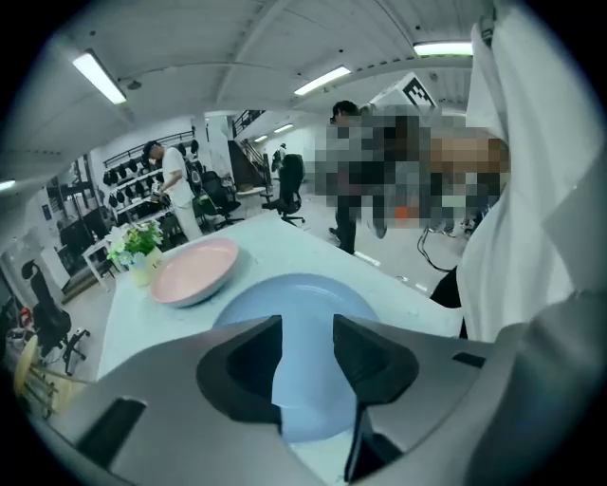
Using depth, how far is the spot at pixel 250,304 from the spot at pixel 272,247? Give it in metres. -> Approximately 0.220m
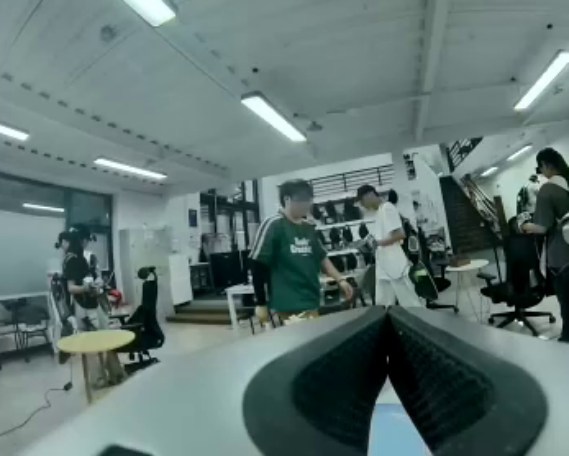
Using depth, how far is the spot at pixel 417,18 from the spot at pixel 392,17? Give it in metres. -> Approximately 0.216m
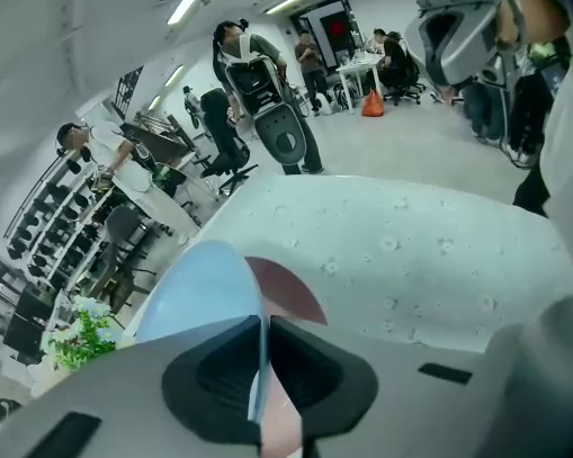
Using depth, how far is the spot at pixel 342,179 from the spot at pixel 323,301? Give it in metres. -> Approximately 0.241m
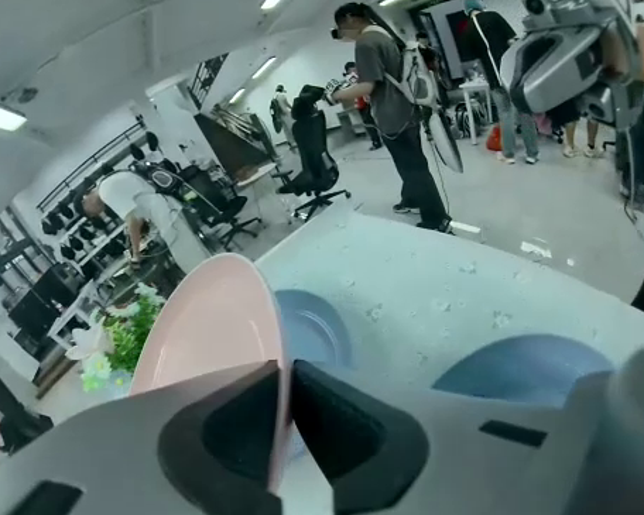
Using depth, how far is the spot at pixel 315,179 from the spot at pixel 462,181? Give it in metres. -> Approximately 1.434m
